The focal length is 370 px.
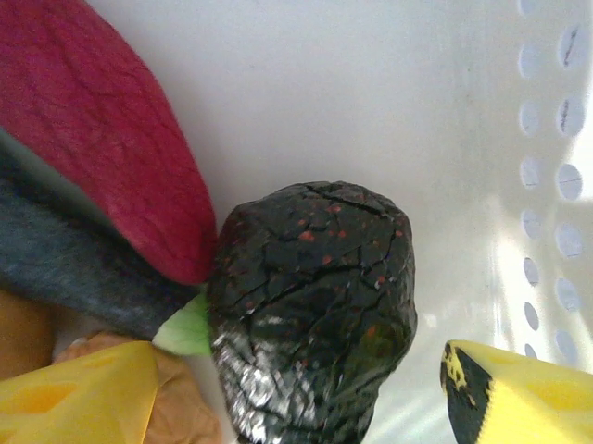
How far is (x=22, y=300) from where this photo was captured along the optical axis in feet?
0.37

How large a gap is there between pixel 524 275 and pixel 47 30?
158 mm

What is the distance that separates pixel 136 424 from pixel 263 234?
53 mm

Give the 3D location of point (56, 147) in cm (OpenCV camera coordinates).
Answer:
(-5.9, -1.9, 9.0)

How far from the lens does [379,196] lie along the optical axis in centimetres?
9.9

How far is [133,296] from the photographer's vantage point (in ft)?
0.37

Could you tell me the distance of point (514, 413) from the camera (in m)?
0.06

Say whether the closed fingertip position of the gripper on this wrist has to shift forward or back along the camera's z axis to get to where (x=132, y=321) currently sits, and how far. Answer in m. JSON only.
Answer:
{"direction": "forward", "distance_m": 0.020}

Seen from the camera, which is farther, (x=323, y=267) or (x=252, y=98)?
(x=252, y=98)

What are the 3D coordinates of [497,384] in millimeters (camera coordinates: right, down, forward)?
(39, 31, 69)

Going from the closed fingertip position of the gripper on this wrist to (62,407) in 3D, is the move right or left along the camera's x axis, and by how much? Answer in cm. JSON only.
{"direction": "left", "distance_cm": 4.1}

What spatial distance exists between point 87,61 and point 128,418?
8.4 centimetres

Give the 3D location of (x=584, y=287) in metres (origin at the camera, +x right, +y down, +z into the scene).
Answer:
(0.102, 0.022, 0.126)

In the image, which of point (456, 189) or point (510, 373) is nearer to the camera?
point (510, 373)

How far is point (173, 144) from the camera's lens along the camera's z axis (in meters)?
0.10

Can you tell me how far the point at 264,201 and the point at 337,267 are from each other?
0.03m

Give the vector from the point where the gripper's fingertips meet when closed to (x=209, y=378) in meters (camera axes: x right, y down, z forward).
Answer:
(-0.034, 0.026, 0.049)

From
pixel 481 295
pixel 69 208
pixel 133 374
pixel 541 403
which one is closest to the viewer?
pixel 541 403

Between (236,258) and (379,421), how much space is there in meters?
0.11

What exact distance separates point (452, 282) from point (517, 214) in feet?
0.10

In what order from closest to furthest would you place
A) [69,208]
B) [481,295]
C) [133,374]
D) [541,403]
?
1. [541,403]
2. [133,374]
3. [69,208]
4. [481,295]

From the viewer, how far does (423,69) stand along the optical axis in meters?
0.11

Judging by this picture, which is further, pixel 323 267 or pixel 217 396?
pixel 217 396

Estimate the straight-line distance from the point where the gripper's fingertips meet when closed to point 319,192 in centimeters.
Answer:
4.4

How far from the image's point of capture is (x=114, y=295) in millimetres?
110

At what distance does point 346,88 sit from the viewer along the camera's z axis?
114 millimetres

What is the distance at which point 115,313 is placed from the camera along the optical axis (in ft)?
0.36
